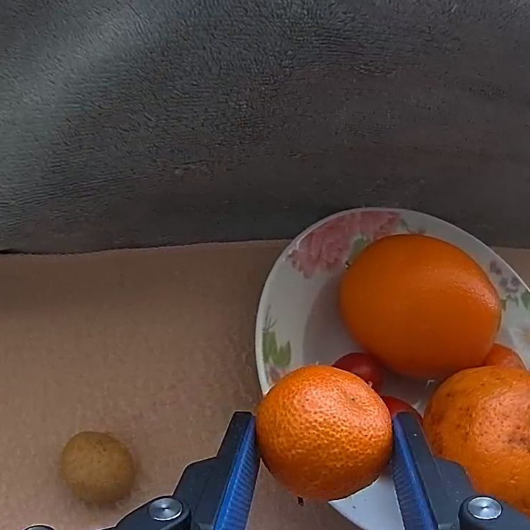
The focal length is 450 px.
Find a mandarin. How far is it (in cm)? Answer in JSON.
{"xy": [325, 431], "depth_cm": 10.1}
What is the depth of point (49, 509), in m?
0.135
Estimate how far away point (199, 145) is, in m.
0.135
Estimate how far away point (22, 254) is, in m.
0.172
